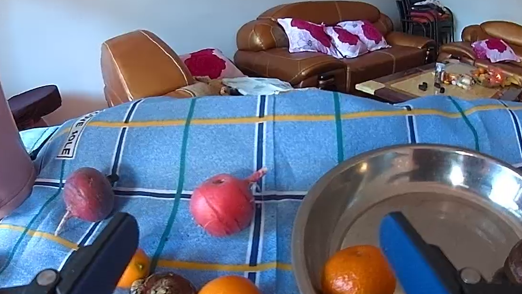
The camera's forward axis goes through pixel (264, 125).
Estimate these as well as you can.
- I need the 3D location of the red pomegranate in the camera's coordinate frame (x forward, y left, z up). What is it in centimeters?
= 20.3, 2.6, -5.2
